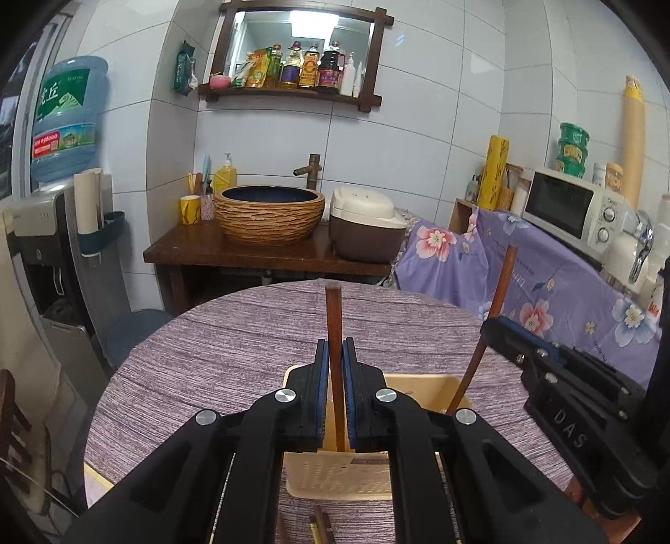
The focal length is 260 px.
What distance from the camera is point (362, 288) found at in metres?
0.612

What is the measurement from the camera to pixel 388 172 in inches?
42.71

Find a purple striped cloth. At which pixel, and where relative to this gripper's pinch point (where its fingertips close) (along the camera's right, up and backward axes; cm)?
(210, 356), offset (-19.8, -8.4, -22.8)

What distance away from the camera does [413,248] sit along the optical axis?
0.786m

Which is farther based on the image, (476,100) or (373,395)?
(476,100)

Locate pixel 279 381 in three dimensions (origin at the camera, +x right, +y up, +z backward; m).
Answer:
(-0.080, -0.144, -0.344)

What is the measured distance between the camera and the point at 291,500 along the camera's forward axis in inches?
7.67

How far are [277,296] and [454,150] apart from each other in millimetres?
1109

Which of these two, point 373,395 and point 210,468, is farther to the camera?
point 373,395

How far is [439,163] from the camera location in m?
1.084

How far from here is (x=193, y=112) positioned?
2.551 feet

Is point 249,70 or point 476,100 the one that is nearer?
point 249,70

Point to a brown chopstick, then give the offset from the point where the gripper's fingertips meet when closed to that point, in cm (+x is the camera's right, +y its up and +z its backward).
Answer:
[333, 312], offset (-0.1, 2.1, 1.8)

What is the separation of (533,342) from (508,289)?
0.874 meters

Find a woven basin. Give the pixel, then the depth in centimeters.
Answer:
(270, 218), 69.4 centimeters

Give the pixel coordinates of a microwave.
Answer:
(574, 209)

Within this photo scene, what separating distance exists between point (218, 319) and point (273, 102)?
3.043ft

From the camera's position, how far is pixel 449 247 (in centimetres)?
76.1

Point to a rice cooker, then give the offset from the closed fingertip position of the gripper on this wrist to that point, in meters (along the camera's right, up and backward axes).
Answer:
[367, 228], offset (0.084, 0.176, -0.551)

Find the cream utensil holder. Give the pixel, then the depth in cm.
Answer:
(423,383), 19.3 cm

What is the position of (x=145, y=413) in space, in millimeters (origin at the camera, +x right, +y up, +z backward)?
(-252, -176, -237)

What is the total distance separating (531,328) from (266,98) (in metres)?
1.312

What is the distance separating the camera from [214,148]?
3.016 feet
